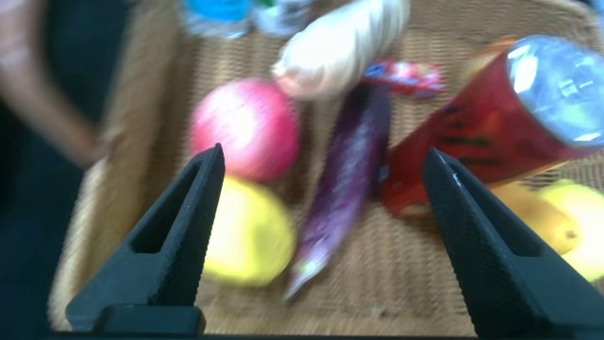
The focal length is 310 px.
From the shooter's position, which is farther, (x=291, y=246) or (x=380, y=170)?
(x=380, y=170)

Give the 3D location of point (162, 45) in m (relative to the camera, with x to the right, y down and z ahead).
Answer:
(-0.104, -0.097, 0.231)

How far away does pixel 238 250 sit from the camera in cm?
17.6

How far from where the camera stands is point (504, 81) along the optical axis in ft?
0.431

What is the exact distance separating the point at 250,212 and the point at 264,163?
1.24 inches

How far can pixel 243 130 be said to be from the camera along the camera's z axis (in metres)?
0.185

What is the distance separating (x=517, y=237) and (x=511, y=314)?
0.078 ft

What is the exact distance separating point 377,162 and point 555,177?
0.696 feet

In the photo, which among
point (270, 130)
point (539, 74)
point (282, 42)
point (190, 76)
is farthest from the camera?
point (282, 42)

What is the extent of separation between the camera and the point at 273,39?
11.12 inches

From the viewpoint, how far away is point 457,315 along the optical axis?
0.814 feet

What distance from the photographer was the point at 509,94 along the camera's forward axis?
0.427 feet

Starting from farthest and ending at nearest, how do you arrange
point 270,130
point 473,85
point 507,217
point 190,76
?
point 190,76
point 270,130
point 473,85
point 507,217

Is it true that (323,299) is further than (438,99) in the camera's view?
No

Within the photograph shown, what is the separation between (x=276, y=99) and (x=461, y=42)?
25.5cm

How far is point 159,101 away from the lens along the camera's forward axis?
0.779ft

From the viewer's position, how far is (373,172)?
0.761 feet

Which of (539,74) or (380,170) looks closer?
(539,74)

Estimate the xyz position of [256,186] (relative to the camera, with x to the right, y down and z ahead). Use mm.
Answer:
(-28, 8, 198)

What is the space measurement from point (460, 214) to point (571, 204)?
0.662 feet

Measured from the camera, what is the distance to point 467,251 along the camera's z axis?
0.098 m

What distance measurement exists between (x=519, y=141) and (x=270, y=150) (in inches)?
5.03

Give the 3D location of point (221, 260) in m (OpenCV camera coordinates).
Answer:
(-0.045, 0.050, 0.176)
